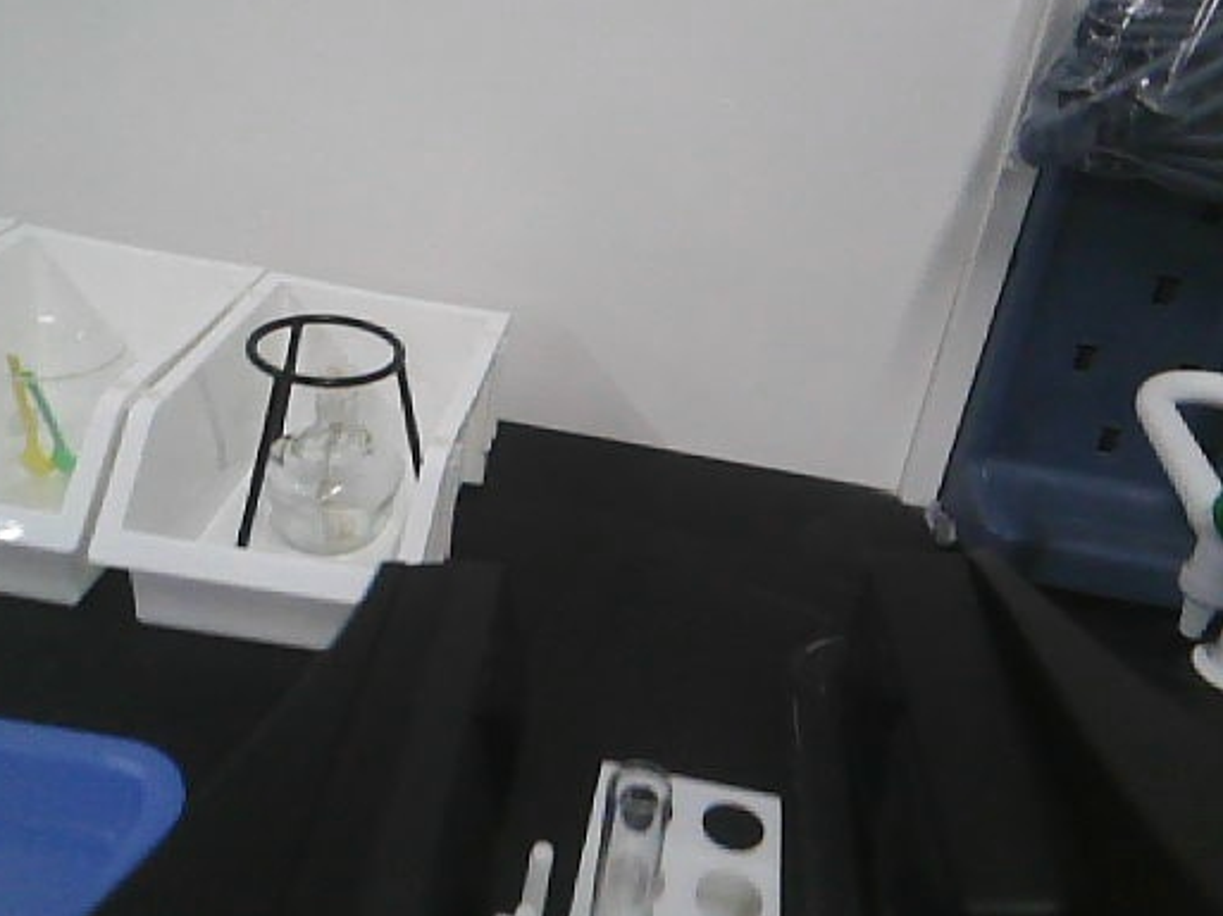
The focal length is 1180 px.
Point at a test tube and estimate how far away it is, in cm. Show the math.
Pixel: (635, 814)
Edge pixels: (601, 845), (662, 854)
Span in the image = sqrt((662 - 601)**2 + (854 - 845)**2) = 62 px
Physical span ~ 2.2 cm
Distance = focal length * physical span / span in the image = 1180 * 2.2 / 62 = 41.9 cm
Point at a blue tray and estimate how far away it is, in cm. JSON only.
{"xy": [41, 814], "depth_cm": 48.7}
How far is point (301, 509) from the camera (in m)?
0.643
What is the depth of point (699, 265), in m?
0.802
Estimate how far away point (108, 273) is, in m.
0.749
